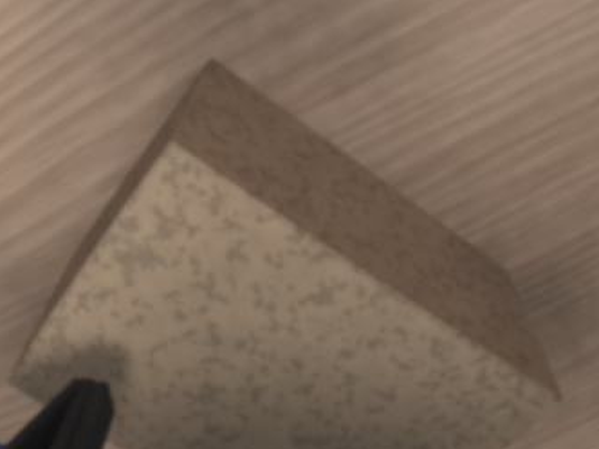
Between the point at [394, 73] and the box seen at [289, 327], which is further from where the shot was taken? The point at [394, 73] lies farther out.
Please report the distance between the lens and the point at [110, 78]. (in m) I'd estimate 0.155m.
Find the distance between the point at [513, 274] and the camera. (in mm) Looks like 180mm.
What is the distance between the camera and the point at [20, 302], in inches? 7.3in or so.
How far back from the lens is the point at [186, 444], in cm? Somewhere near 13.8cm.
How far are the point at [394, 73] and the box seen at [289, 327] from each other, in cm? Somewhere around 6.4cm.
